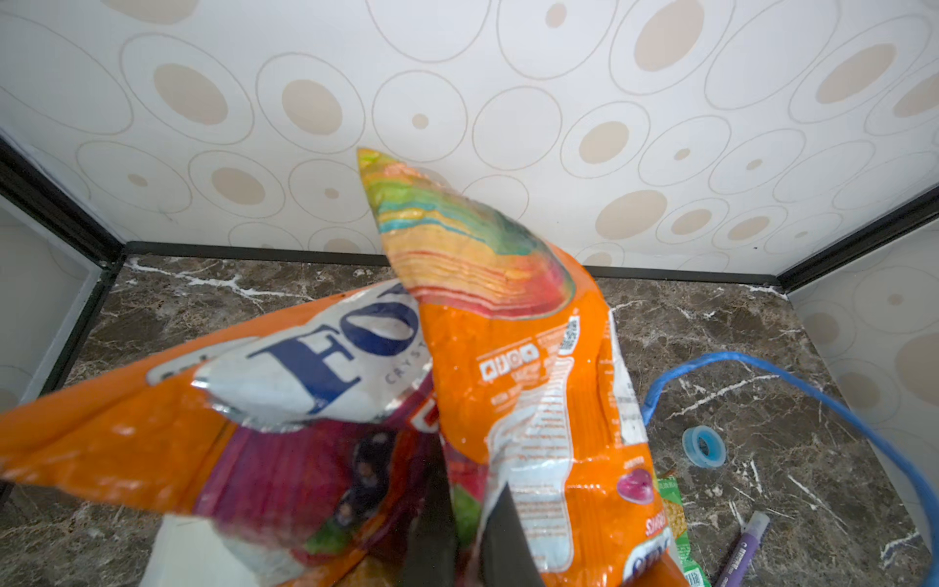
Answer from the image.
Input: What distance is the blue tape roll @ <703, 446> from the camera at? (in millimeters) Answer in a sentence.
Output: In camera coordinates, the blue tape roll @ <703, 446> has a depth of 452 mm.
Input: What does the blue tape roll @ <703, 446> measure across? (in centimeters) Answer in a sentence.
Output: To fit around the blue tape roll @ <703, 446>, the fingers should spread 5.4 cm.
